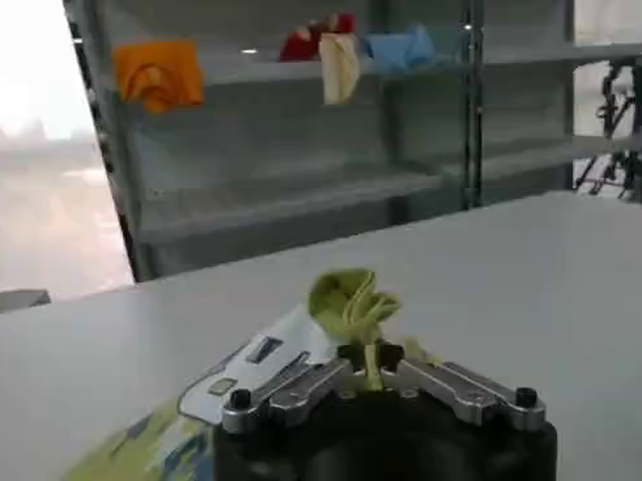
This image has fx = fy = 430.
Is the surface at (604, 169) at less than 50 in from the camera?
no
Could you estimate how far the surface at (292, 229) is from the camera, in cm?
approximately 156.8 cm
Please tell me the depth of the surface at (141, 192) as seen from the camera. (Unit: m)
approximately 1.402 m
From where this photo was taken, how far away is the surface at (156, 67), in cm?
approximately 99.3 cm
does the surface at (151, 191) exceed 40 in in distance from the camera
yes
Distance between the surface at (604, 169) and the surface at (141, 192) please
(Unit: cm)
approximately 221.0 cm
